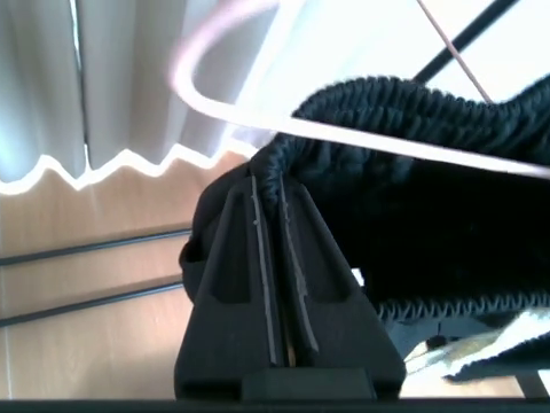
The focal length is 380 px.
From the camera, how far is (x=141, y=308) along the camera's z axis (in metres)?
1.107

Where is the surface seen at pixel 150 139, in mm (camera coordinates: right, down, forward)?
(-380, -203, 1095)

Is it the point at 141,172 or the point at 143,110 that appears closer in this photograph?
the point at 143,110

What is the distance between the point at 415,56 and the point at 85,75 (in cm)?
84.1

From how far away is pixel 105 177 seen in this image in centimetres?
121.7

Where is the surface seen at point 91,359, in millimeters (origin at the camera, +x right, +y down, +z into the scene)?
(-519, 433, 990)

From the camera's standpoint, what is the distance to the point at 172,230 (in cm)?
125.0

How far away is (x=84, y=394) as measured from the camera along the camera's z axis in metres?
0.934

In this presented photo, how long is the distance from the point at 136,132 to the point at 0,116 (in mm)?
340

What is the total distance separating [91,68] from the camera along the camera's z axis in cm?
78.8

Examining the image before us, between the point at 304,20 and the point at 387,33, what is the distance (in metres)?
0.232

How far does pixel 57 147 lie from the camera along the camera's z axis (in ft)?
3.321

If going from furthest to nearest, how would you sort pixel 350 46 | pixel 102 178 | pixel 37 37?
pixel 102 178, pixel 350 46, pixel 37 37

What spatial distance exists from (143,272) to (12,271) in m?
0.375

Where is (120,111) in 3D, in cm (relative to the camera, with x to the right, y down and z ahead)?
(-41.0, -25.0, 94.6)

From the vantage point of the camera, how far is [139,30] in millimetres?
743

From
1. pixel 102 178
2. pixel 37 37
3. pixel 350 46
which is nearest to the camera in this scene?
pixel 37 37

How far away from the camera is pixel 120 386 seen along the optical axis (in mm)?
989

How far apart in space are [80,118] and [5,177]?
1.128 ft

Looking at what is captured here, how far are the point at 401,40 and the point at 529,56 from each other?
0.424 meters

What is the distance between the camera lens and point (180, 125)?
1080mm

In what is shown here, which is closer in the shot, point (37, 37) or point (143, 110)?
point (37, 37)
